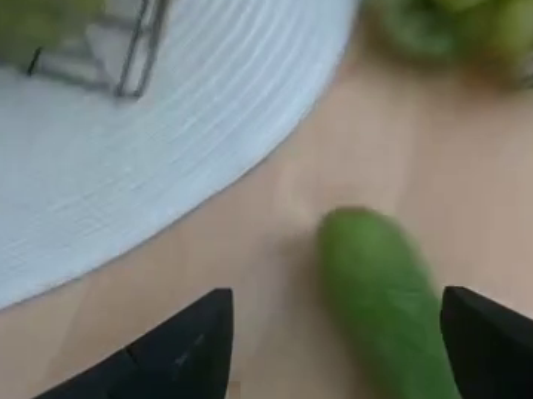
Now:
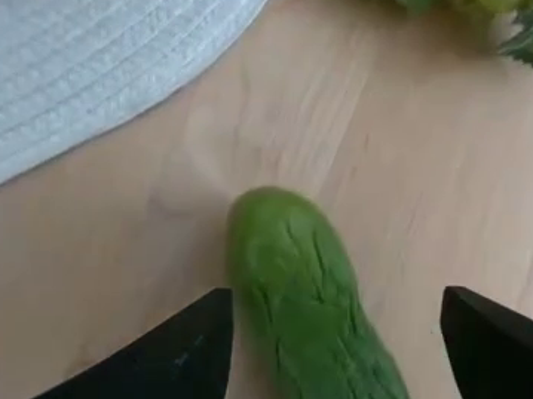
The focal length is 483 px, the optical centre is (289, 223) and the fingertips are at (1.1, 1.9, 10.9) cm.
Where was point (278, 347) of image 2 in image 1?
[371, 336]
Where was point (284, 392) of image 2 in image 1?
[380, 375]
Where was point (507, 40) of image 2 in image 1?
out of view
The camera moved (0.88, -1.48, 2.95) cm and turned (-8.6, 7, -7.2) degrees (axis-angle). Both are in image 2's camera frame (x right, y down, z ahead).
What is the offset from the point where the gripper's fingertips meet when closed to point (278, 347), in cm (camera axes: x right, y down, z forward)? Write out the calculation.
Match in image 1: (371, 336)
Lens distortion: small
Without the rotation = (371, 336) rotated by (8.6, -7, 7.2) degrees = (300, 266)
Disparity in y = 266 - 347 = -81 px
Pixels from centre = 266 - 223 = 43 px
Depth = (focal length * move down - pixels from centre * move ahead) / disparity = (483 * (-1.48) - 43 * 2.95) / (-81) = (-714.84 - 126.85) / (-81) = -841.69 / (-81) = 10.4 cm
Right of the camera = (x - centre x) * depth / focal length = (278 - 289) * 10.4 / 483 = -0.2 cm
Down from the camera = (y - centre y) * depth / focal length = (347 - 223) * 10.4 / 483 = 2.7 cm
From the fingertips = (right, down, depth) - fingertips = (-0.2, 2.7, 10.4) - (1.1, 1.9, 10.9) = (-1.3, 0.8, -0.5) cm
Would closing now pinch that exact spot? yes
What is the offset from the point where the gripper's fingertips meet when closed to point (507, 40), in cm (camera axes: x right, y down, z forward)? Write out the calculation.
Match in image 1: out of view, so can't triangulate
Depth: about 17.0 cm
Right of the camera = (x - centre x) * depth / focal length = (507 - 289) * 17.0 / 483 = 7.7 cm
Down from the camera = (y - centre y) * depth / focal length = (40 - 223) * 17.0 / 483 = -6.4 cm
From the fingertips = (right, down, depth) - fingertips = (7.7, -6.4, 17.0) - (1.1, 1.9, 10.9) = (6.6, -8.3, 6.1) cm
Would closing now pinch that exact spot? no
